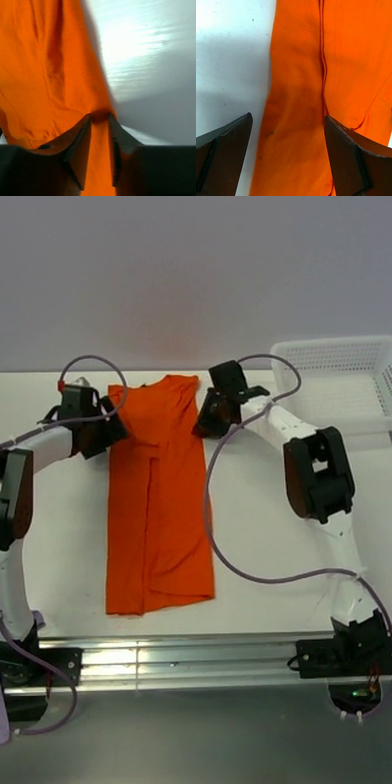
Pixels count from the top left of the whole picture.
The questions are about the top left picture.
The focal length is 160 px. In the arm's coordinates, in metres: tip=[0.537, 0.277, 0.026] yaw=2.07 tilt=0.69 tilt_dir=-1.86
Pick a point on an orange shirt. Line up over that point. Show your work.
Orange shirt: at (45, 61)
Going straight down, the gripper lands at: (99, 116)
Gap right in the image ≈ -0.053 m
Gap up in the image ≈ 0.048 m
Image right, in the arm's axes = (cos(yaw), sin(yaw)) = (cos(2.07), sin(2.07)) = (-0.479, 0.878)
Image up, in the arm's axes = (-sin(yaw), cos(yaw)) = (-0.878, -0.479)
Move = gap right · image right + gap up · image up = -0.053 · (-0.479, 0.878) + 0.048 · (-0.878, -0.479) = (-0.017, -0.070) m
New position = tip + move = (0.537, 0.277) + (-0.017, -0.070) = (0.520, 0.207) m
Distance to move = √((-0.017)² + (-0.070)²) = 0.072 m
Lined up before moving (within 0.02 m)? 0.072 ≥ 0.02, so no
